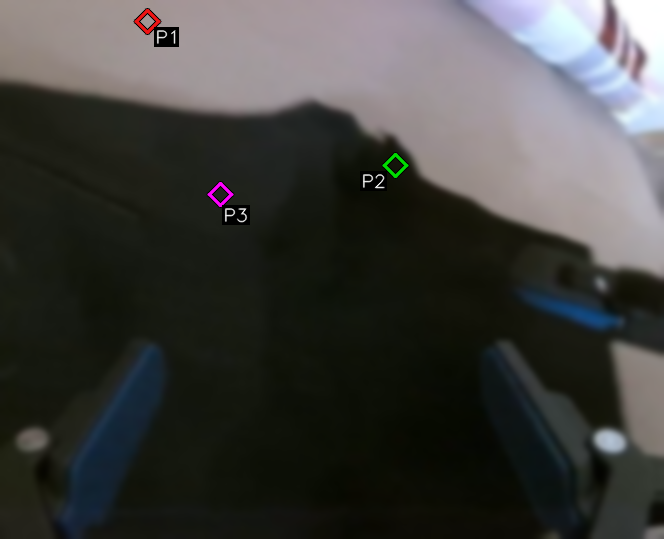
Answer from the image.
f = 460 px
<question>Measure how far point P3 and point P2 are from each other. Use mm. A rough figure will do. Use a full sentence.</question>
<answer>The distance separating point P3 and point P2 is roughly 101 millimetres.</answer>
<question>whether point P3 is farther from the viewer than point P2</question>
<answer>no</answer>
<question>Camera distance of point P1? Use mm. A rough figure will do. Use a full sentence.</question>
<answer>Point P1 sits 223 millimetres from the camera.</answer>
